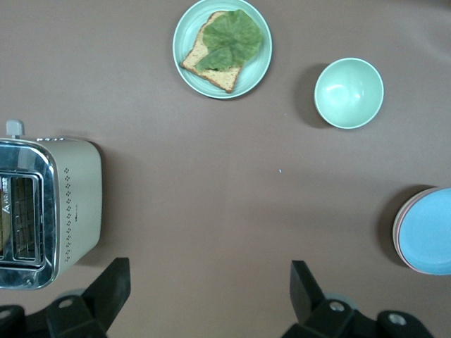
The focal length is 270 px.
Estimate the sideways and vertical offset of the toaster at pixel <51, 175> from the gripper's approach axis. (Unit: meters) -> left: 0.268 m, up: 0.033 m
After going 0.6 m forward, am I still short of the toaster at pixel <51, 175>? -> nope
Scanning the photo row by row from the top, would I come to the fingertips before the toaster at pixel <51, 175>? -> nope
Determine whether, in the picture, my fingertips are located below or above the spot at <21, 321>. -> above
